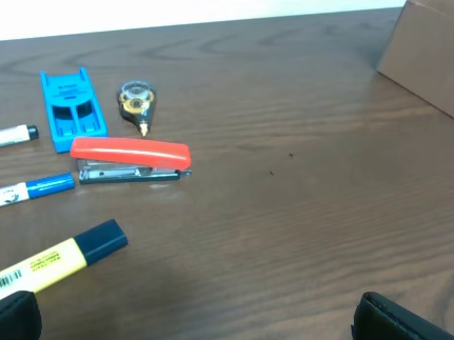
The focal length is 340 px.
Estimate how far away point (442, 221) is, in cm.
30.2
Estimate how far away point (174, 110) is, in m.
0.41
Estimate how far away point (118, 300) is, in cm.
23.5
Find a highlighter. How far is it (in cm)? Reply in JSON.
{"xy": [55, 263], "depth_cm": 23.7}
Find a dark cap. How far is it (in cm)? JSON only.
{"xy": [101, 240], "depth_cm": 25.2}
